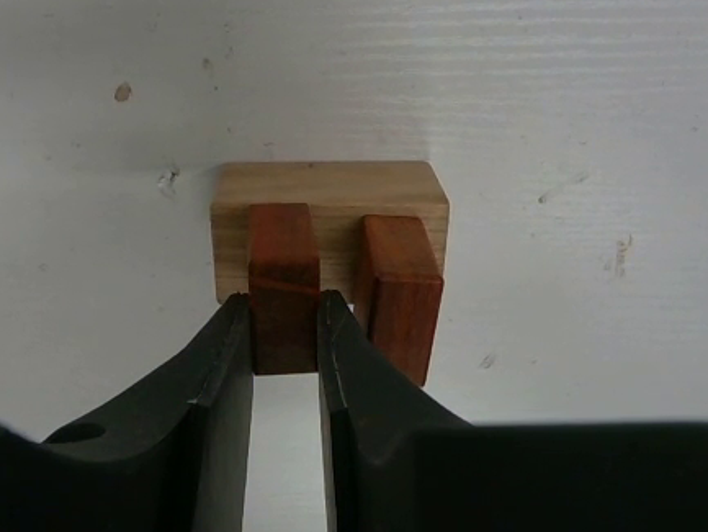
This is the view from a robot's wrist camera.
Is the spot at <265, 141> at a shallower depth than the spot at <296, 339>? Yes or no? no
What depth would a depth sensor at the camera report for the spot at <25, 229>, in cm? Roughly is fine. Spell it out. nineteen centimetres
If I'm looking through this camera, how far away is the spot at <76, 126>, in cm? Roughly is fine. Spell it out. seventeen centimetres
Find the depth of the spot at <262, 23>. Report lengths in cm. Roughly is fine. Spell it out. sixteen centimetres
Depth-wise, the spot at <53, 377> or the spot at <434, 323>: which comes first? the spot at <434, 323>
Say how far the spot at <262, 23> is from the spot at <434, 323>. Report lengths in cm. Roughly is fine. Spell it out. nine centimetres
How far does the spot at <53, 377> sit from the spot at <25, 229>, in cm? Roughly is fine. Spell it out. six centimetres
